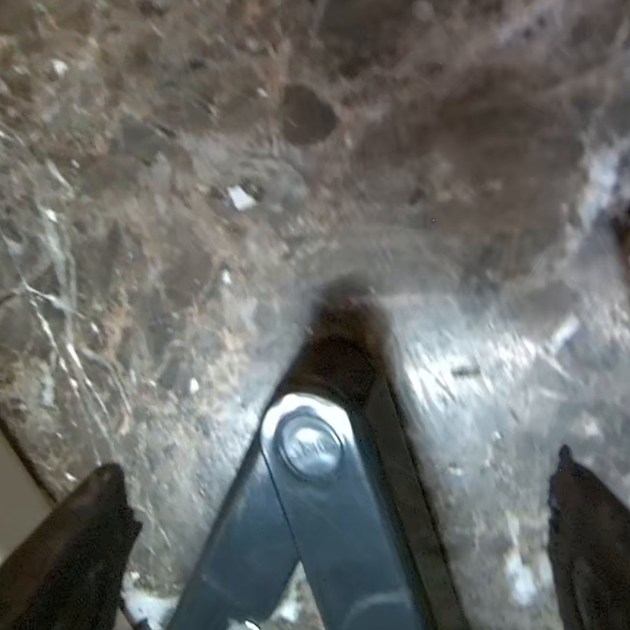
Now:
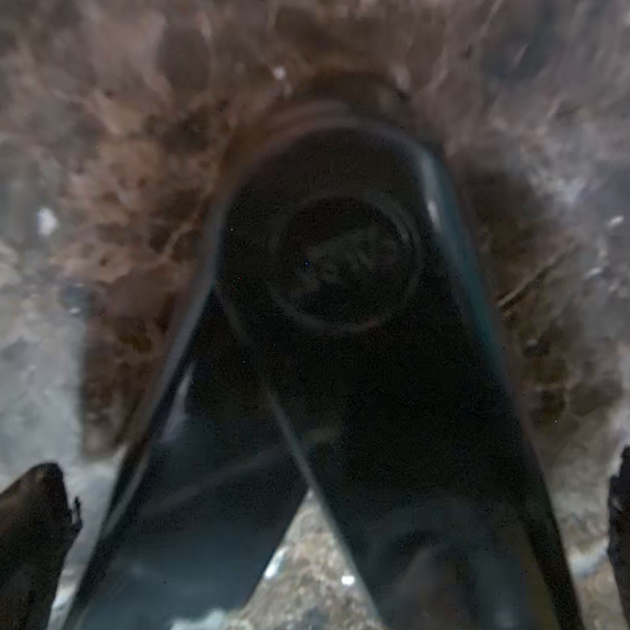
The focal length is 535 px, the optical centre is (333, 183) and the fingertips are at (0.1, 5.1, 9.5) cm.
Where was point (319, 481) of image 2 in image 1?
[302, 557]
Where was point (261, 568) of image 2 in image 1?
[276, 600]
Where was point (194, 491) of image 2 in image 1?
[245, 548]
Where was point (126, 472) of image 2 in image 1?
[214, 530]
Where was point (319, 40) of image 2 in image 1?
[330, 318]
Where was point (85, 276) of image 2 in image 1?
[208, 415]
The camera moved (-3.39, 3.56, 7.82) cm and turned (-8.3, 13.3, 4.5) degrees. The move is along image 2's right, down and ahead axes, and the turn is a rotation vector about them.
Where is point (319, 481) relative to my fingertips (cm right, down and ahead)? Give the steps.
Same point in image 1: (302, 557)
Lens distortion: small
Corrected for the turn = (302, 557) rotated by (8.3, -13.3, -4.5) degrees = (207, 467)
Disparity in x = 207 - 319 = -112 px
Pixels from centre = 207 - 333 = -126 px
Depth = (focal length * move right - pixels from centre * move ahead) / disparity = (535 * (-3.39) - (-126) * 7.82) / (-112) = (-1813.65 - (-985.32)) / (-112) = -828.33 / (-112) = 7.4 cm
Right of the camera ~ -0.2 cm
Down from the camera ~ 3.8 cm
Offset = (right, down, depth) - fingertips = (-0.2, 3.8, 7.4) - (0.1, 5.1, 9.5) = (-0.3, -1.3, -2.1) cm
Between the fingers? no
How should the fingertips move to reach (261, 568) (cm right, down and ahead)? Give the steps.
Same point in image 1: (276, 600)
Lens distortion: small
Corrected for the turn = (276, 600) rotated by (8.3, -13.3, -4.5) degrees = (186, 509)
Disparity in x = 186 - 261 = -75 px
Pixels from centre = 186 - 333 = -147 px
Depth = (focal length * move right - pixels from centre * move ahead) / disparity = (535 * (-3.39) - (-147) * 7.82) / (-75) = (-1813.65 - (-1149.54)) / (-75) = -664.11 / (-75) = 8.9 cm
Right of the camera ~ -1.2 cm
Down from the camera ~ 6.0 cm
Offset = (right, down, depth) - fingertips = (-1.2, 6.0, 8.9) - (0.1, 5.1, 9.5) = (-1.3, 0.9, -0.6) cm
Between the fingers? yes
